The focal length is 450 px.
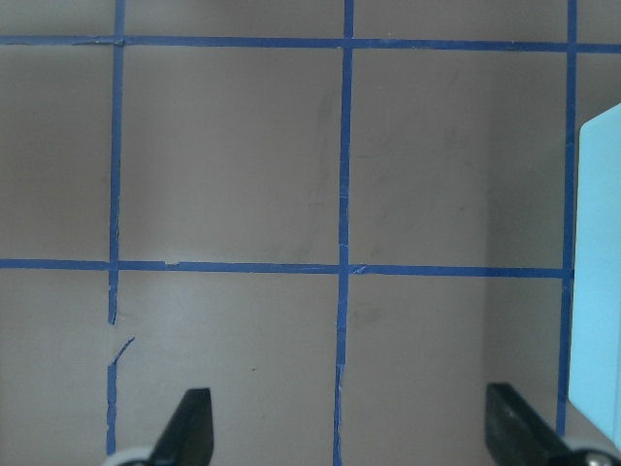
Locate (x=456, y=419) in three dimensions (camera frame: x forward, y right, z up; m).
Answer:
(0.485, 0.152, -0.206)

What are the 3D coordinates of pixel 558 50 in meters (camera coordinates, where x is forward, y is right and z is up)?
(0.475, 0.257, 0.190)

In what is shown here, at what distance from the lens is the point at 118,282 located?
484 millimetres

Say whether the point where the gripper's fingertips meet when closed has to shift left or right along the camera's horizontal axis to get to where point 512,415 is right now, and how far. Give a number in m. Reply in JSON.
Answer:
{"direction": "right", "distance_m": 0.044}

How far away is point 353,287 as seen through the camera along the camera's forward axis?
482 mm

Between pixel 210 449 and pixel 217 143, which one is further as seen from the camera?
pixel 217 143

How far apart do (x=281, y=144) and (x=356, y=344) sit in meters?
0.229

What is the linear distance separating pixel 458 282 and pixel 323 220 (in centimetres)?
15.9

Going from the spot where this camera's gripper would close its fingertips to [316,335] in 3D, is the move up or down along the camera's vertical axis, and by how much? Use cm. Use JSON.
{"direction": "down", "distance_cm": 5.4}

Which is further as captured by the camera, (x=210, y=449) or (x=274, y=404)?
(x=274, y=404)

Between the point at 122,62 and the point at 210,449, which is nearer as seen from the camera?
the point at 210,449

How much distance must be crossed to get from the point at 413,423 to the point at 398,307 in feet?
0.420

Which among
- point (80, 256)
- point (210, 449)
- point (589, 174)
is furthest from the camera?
point (80, 256)

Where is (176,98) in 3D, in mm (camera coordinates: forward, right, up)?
(479, -150, 140)

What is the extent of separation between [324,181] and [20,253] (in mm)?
338

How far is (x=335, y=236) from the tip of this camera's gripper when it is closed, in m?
0.326

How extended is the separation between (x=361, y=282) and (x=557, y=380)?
0.776ft

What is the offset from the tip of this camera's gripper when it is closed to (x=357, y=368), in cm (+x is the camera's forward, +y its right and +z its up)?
(32.5, 3.4, -8.9)

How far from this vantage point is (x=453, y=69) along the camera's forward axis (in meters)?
0.476

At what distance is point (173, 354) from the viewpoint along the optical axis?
1.593 feet

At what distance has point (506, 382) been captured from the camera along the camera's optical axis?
0.483m

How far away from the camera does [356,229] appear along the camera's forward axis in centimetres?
48.1

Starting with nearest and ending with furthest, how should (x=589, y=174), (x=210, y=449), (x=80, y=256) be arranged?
(x=210, y=449) → (x=589, y=174) → (x=80, y=256)

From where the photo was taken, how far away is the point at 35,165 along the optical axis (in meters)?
0.482

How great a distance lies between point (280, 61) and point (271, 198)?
146 mm

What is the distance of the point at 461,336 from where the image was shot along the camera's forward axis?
483mm

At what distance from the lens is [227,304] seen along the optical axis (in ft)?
1.587
